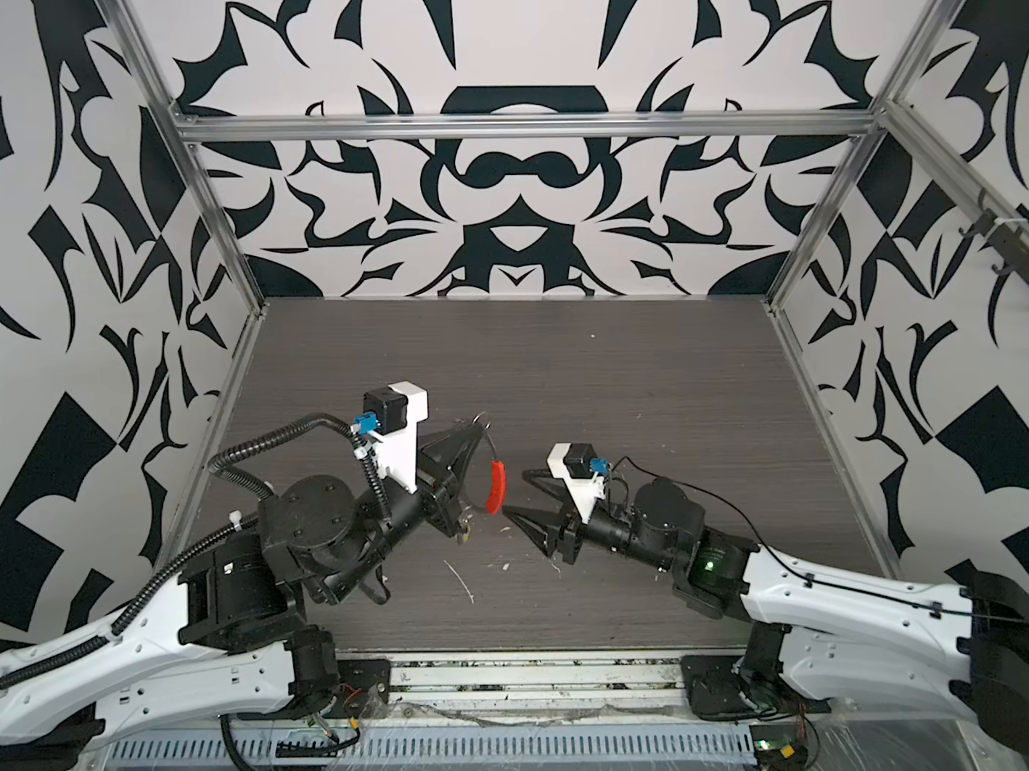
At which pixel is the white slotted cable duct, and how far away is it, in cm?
(562, 740), 71.9 cm
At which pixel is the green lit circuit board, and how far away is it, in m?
(780, 751), 0.710 m
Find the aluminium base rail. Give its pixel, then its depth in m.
(427, 683), 0.763 m
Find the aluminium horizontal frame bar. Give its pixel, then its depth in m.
(577, 124), 0.932 m
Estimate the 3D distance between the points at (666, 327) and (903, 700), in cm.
80.9
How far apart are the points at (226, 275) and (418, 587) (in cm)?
77.0
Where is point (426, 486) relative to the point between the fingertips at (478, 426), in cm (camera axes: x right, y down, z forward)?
-4.3, 4.0, -9.0
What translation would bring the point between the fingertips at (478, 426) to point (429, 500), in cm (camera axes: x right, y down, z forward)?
-4.0, 5.3, -8.5
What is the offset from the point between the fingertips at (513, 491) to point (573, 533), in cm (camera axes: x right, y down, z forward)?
6.4, 2.5, -8.9
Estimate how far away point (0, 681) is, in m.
0.427
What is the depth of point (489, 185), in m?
1.063
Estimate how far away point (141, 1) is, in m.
0.819
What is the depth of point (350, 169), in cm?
103.8
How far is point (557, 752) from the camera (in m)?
0.707
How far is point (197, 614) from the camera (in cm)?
42.2
